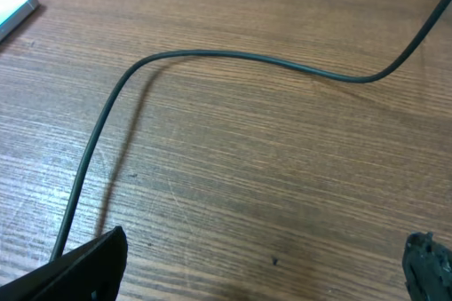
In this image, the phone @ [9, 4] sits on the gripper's left.
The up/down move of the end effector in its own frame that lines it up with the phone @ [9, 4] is 75 mm up.
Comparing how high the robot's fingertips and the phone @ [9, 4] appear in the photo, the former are lower.
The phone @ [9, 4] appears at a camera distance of 226 mm.
